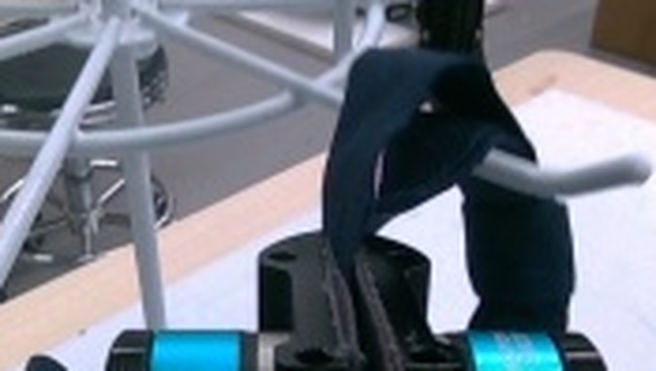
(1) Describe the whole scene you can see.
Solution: A dark blue fabric strap is looped over a white hook, with your black gripper and its bright blue cylindrical parts at the bottom of the view. A white rack made of rods stands on the left, and behind the strap is a table with a light wooden edge and a white surface. A stool with a metal base is blurry in the background on a grey floor.
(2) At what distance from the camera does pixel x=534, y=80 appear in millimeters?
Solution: The depth is 660 mm.
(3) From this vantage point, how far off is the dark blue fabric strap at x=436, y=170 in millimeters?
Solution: It's about 113 mm away.
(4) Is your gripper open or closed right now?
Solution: Closed or nearly closed
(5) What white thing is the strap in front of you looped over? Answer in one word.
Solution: Hook
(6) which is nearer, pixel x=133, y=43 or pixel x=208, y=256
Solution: Closer: pixel x=133, y=43
